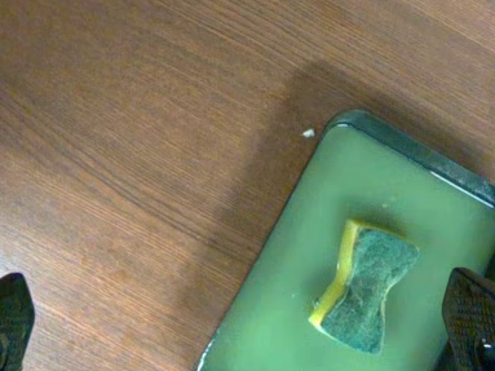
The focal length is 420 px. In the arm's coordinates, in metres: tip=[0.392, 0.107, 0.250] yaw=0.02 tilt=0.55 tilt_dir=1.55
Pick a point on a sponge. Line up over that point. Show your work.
Sponge: pixel (376, 256)
Spot straight below the gripper: (231, 215)
Offset right in the image ≈ 0.114 m
Offset up in the image ≈ -0.030 m
Image right, in the arm's axes = (cos(yaw), sin(yaw)) = (cos(0.02), sin(0.02)) = (1.000, 0.020)
Image up, in the arm's axes = (-sin(yaw), cos(yaw)) = (-0.020, 1.000)
Move = offset right × image right + offset up × image up = 0.114 × (1.000, 0.020) + (-0.030) × (-0.020, 1.000) = (0.115, -0.028) m
Target = tip + move = (0.392, 0.107) + (0.115, -0.028) = (0.507, 0.079) m
Length of the move = √(0.115² + (-0.028)²) = 0.118 m
Already lined up (within 0.02 m)? 0.118 ≥ 0.02, so no
